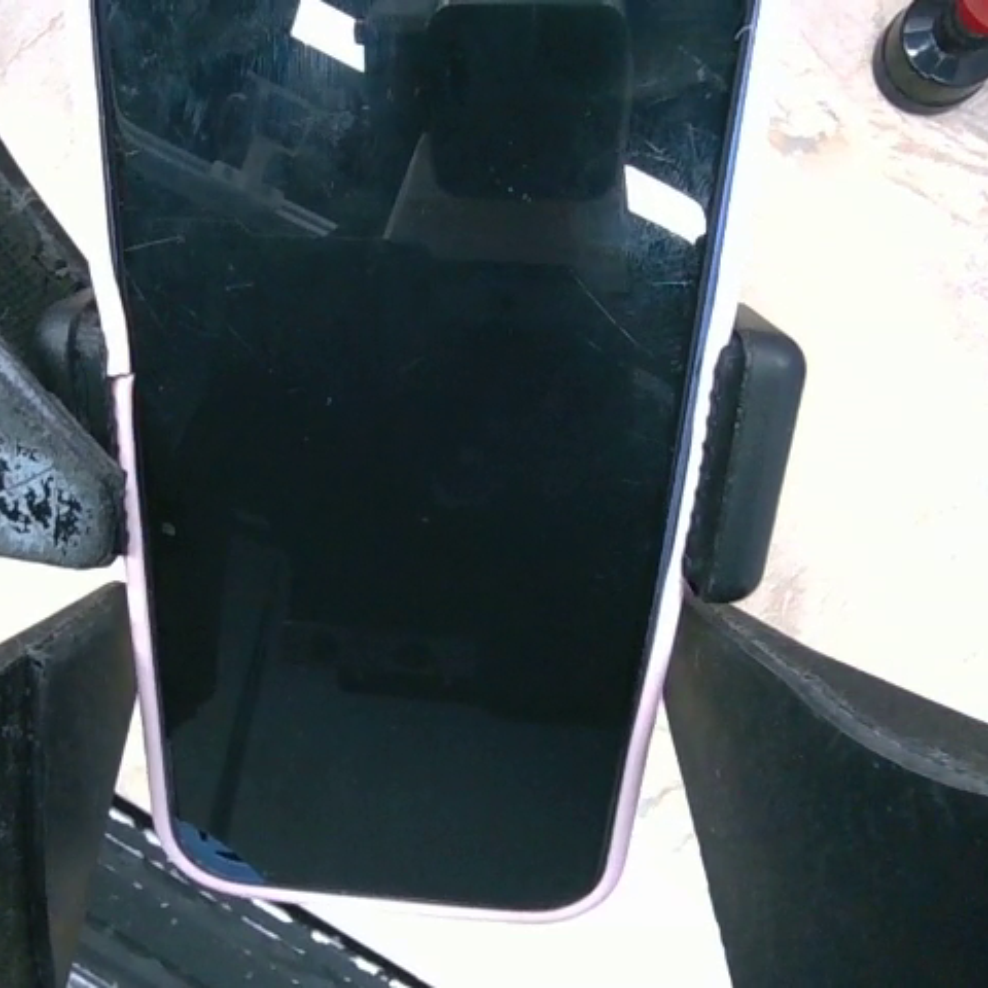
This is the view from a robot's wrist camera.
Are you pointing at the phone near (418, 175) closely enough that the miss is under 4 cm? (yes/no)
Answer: No
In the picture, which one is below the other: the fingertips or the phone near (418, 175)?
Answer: In the picture, the fingertips are below the phone near (418, 175).
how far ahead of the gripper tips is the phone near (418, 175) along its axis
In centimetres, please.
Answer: Something like 1.3 cm.
